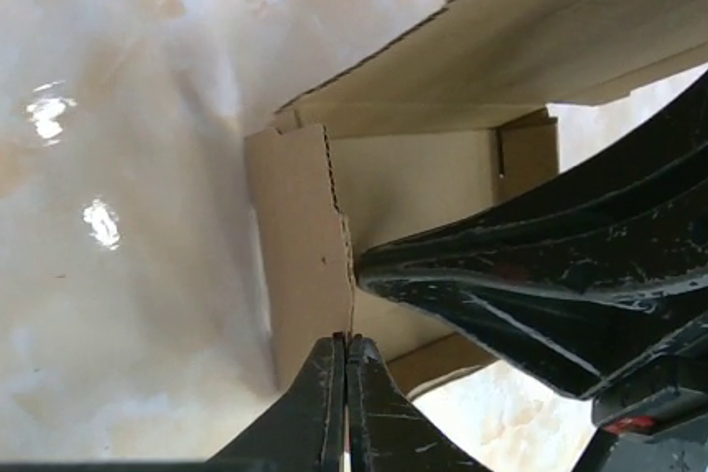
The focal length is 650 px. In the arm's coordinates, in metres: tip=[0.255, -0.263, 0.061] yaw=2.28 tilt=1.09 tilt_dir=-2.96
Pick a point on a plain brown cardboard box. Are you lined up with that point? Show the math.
Plain brown cardboard box: at (428, 132)
Going straight down, the gripper lands at: (232, 339)
Gap right in the picture ≈ 0.082 m
Gap up in the picture ≈ 0.071 m
Picture right, in the arm's axes = (cos(yaw), sin(yaw)) = (cos(2.28), sin(2.28)) = (-0.651, 0.759)
Picture up, in the arm's axes = (-sin(yaw), cos(yaw)) = (-0.759, -0.651)
Move = gap right × picture right + gap up × picture up = 0.082 × (-0.651, 0.759) + 0.071 × (-0.759, -0.651) = (-0.107, 0.016) m
Target = tip + move = (0.255, -0.263) + (-0.107, 0.016) = (0.148, -0.247) m
Length of the move = √((-0.107)² + 0.016²) = 0.108 m
Lined up (within 0.02 m)? 0.108 ≥ 0.02, so no
